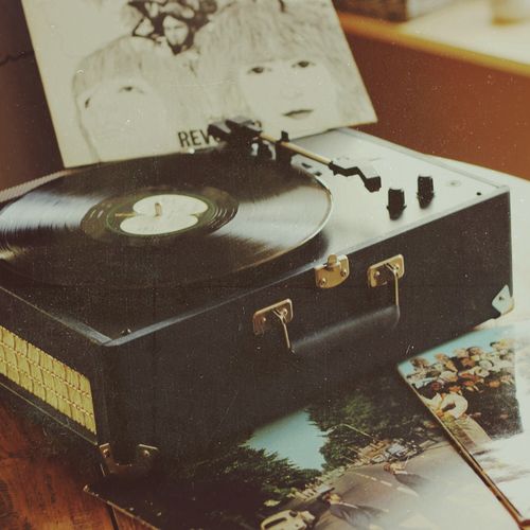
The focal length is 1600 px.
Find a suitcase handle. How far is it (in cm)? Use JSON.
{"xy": [345, 324], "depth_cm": 133.4}
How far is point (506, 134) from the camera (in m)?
1.919
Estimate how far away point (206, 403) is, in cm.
127.5
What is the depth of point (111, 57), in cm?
162.9
